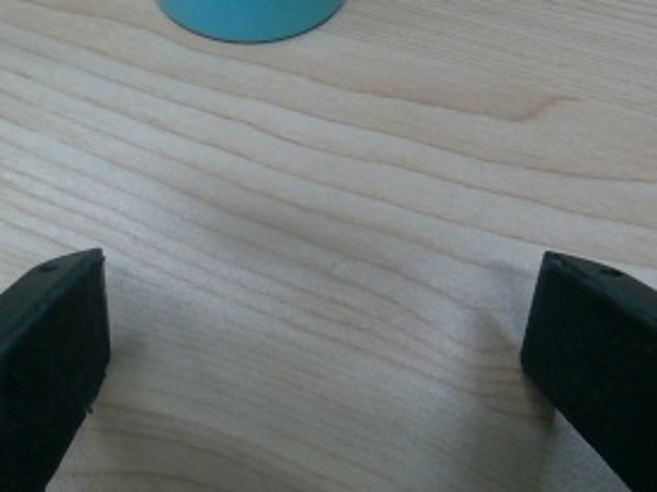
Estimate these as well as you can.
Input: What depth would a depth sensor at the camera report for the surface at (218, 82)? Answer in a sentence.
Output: From the look of it, the surface at (218, 82) is 135 mm from the camera.
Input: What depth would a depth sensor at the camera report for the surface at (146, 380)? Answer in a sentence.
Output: From the look of it, the surface at (146, 380) is 96 mm from the camera.
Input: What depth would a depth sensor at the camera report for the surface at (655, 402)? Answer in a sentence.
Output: From the look of it, the surface at (655, 402) is 70 mm from the camera.
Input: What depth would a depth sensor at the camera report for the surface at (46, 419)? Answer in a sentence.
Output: From the look of it, the surface at (46, 419) is 64 mm from the camera.
